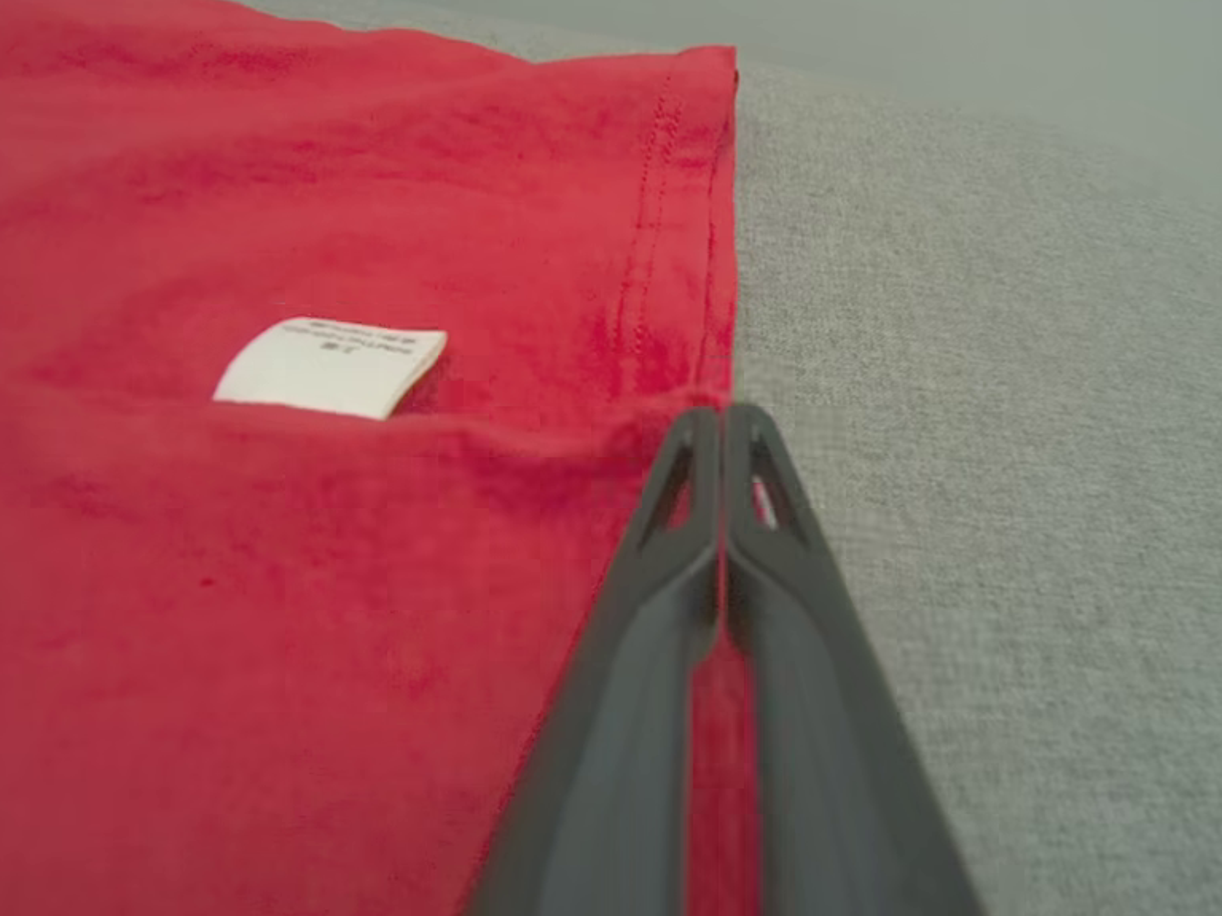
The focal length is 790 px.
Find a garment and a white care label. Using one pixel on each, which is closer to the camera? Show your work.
Garment: pixel (123, 636), depth ≈ 10.3 cm
White care label: pixel (321, 365), depth ≈ 13.3 cm
Comparison: 10.3 < 13.3
Answer: garment
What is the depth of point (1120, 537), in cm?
15.9
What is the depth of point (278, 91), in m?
0.195
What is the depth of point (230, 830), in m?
0.093
